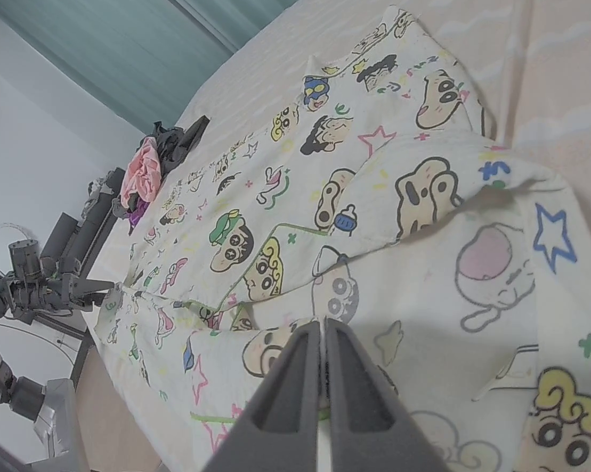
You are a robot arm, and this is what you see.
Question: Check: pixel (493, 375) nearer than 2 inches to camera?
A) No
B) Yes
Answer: A

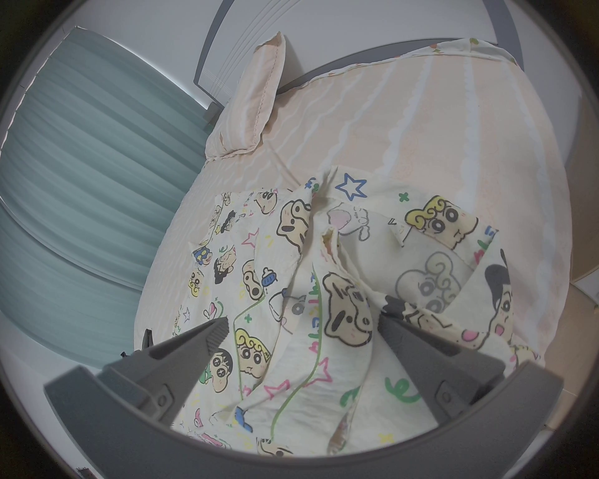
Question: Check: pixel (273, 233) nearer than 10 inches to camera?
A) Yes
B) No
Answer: A

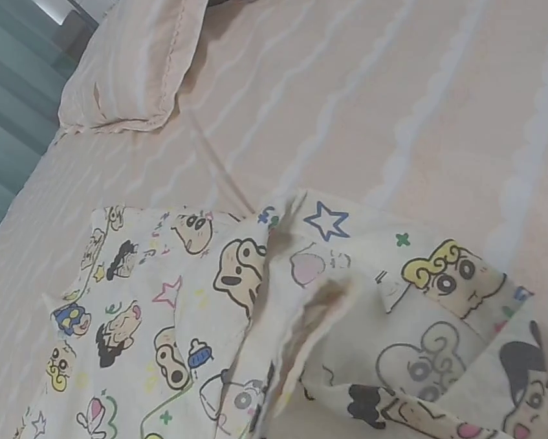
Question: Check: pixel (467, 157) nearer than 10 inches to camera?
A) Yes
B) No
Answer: A

